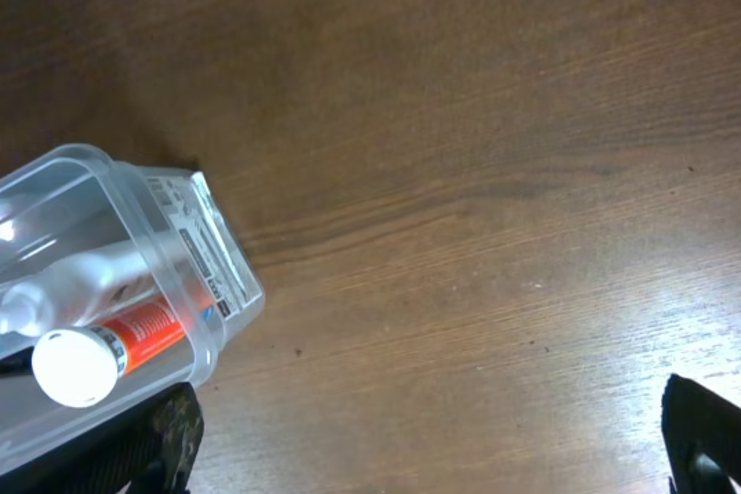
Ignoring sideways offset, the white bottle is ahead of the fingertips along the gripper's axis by 5 in.
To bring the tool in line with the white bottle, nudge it left.
